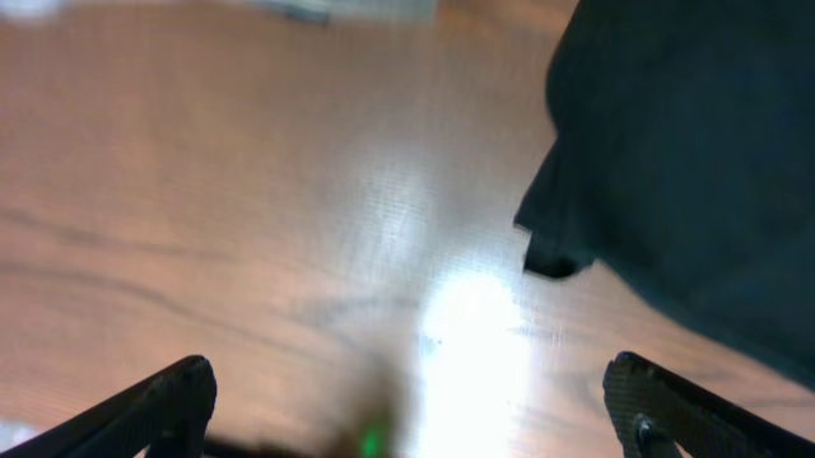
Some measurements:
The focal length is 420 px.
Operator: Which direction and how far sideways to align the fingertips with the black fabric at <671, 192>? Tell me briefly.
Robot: Looks like 0.156 meters to the right.
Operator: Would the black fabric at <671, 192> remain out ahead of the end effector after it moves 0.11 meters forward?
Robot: yes
